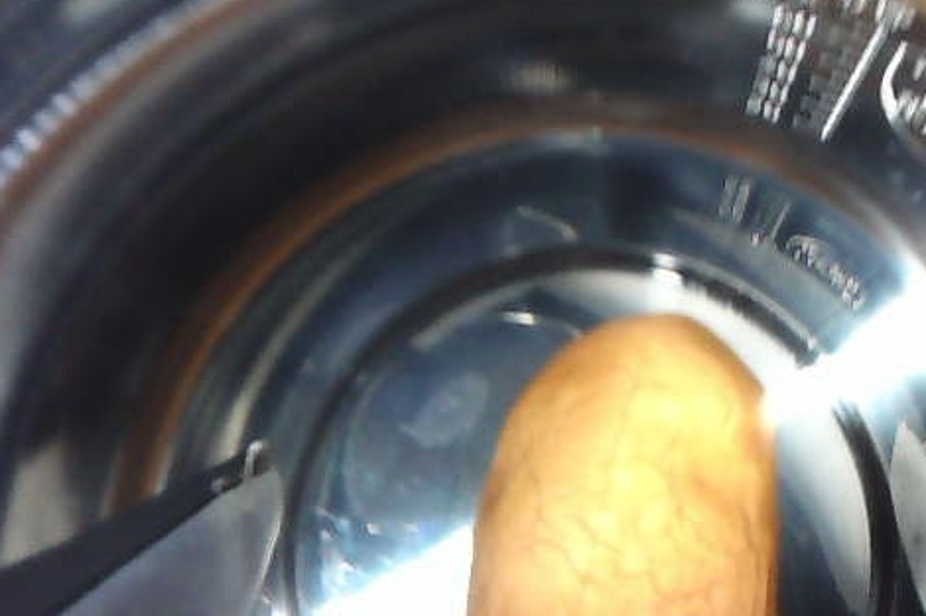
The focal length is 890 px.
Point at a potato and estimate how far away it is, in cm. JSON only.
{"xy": [627, 516], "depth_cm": 13.0}
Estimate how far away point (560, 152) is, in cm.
19.1
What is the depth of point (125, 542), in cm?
9.6
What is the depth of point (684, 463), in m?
0.134
